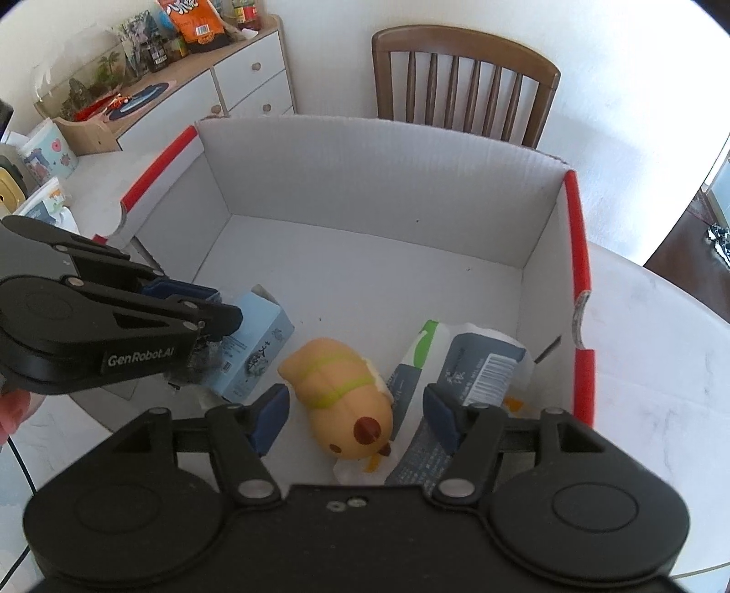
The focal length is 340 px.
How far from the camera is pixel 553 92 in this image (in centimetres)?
52.9

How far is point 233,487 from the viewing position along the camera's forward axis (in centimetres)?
5.7

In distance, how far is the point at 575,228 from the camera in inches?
5.50

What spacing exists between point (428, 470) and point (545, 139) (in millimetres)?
892

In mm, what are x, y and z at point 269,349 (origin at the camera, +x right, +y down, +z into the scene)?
(-62, 18, 209)

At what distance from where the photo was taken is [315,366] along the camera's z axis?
0.170 metres

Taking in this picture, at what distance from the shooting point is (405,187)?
0.694 feet

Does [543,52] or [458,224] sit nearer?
[458,224]

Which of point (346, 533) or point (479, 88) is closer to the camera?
point (346, 533)

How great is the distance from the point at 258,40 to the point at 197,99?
0.236m

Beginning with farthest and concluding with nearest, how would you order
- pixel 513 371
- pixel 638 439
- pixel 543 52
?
pixel 543 52, pixel 638 439, pixel 513 371

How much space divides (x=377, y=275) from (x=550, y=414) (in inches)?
7.09

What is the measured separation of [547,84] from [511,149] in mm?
607

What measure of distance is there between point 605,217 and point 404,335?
977mm

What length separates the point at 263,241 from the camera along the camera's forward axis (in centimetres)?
26.9

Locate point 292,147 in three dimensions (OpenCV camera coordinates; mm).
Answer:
(-51, -116, 205)

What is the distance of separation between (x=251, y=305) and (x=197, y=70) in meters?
0.608

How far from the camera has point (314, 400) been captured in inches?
6.36

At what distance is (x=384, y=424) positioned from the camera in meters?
0.153

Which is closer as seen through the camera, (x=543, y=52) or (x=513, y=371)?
(x=513, y=371)

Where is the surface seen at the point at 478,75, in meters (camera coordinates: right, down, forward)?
(0.242, -0.548, 0.597)

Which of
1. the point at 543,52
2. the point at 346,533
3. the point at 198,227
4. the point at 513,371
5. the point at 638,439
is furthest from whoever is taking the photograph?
the point at 543,52

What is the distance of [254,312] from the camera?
0.203 metres
